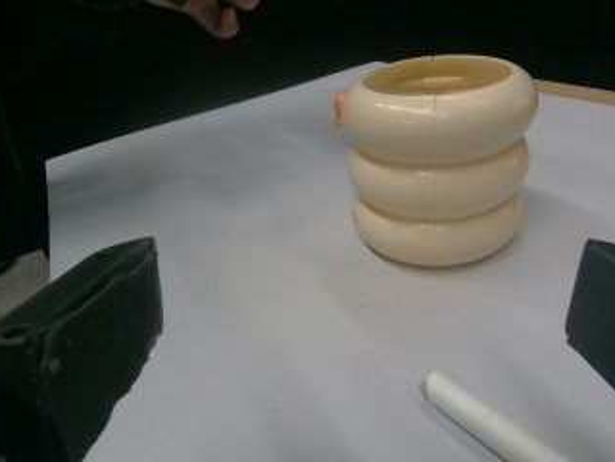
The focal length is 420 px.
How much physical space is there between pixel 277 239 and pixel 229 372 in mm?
110

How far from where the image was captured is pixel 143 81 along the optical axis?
3.157 ft

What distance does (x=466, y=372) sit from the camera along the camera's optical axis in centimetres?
18.3

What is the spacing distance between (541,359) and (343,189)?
0.196 metres

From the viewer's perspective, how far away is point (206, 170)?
1.373 feet

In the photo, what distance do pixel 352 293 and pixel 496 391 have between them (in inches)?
3.54

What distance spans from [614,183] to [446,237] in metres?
0.157

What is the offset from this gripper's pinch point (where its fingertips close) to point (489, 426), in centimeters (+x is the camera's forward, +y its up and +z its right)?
(3.7, -6.5, 5.4)

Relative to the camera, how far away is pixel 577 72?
138.8 cm

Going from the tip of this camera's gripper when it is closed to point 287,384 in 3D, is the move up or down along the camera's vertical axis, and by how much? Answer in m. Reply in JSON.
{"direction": "down", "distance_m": 0.065}

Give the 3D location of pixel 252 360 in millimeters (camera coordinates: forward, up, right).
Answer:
(209, -65, -27)

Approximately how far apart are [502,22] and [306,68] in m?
0.733

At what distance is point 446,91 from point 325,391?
19.3 cm

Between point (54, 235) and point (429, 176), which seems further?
point (54, 235)

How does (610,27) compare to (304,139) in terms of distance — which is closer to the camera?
(304,139)

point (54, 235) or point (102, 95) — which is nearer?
point (54, 235)

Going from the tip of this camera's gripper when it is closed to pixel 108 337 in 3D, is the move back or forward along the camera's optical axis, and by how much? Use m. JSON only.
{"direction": "back", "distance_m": 0.044}

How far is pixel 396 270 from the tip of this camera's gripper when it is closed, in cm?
14.1

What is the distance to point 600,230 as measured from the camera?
0.246 metres

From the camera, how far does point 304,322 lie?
22.5 centimetres

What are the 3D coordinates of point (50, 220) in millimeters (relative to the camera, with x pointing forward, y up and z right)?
(382, 10, -231)

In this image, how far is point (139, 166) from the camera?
1.498 feet

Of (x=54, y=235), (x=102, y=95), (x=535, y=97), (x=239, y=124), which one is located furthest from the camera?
(x=102, y=95)

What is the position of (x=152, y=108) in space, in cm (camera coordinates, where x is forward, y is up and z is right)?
(99.3, 28.8, -36.4)

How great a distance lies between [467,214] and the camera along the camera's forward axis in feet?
0.707

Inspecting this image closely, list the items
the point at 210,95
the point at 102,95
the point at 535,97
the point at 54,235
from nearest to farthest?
the point at 535,97 → the point at 54,235 → the point at 102,95 → the point at 210,95

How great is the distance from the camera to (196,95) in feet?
3.333
